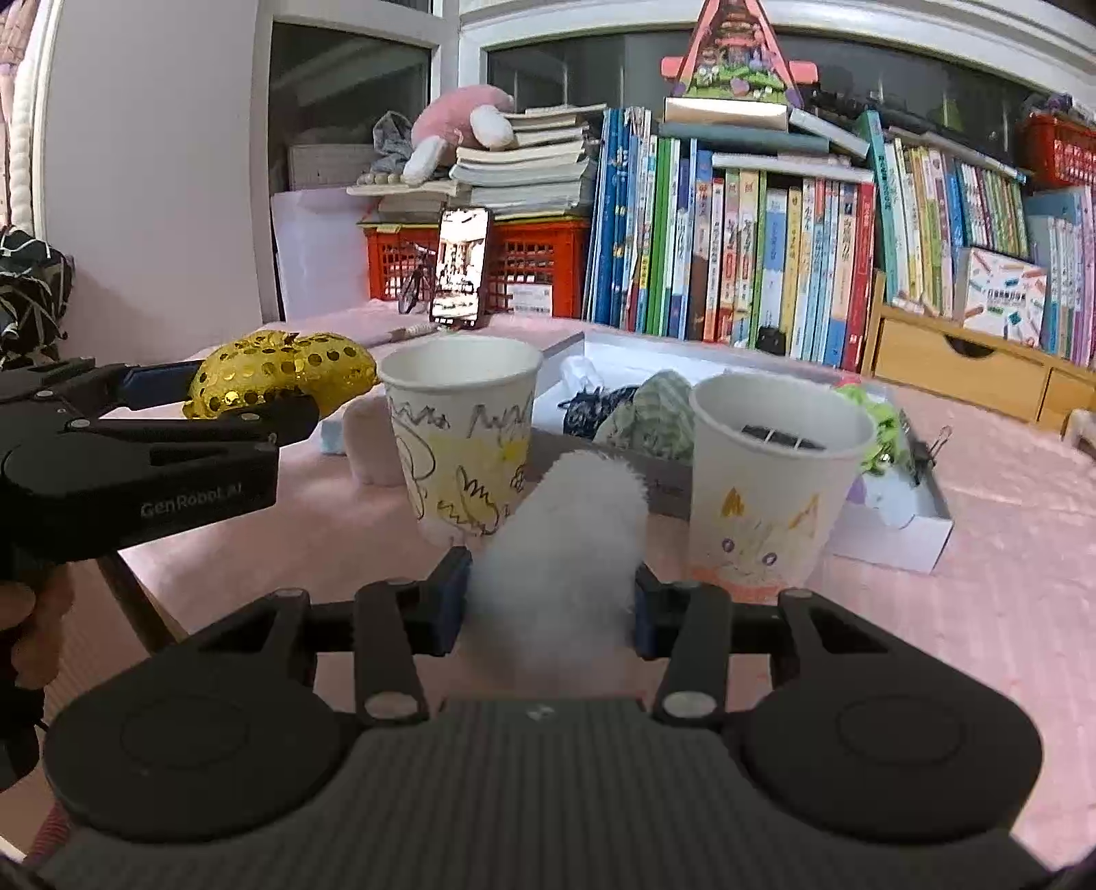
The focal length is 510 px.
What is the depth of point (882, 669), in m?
0.055
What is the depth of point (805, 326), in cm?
56.6
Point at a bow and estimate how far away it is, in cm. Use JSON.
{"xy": [281, 374], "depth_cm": 18.5}
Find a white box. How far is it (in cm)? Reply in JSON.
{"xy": [898, 528], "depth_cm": 20.6}
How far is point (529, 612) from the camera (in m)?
0.109
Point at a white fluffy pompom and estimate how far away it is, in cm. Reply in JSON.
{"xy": [562, 541], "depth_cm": 11.8}
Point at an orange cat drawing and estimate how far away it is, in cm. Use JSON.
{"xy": [733, 503], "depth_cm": 17.2}
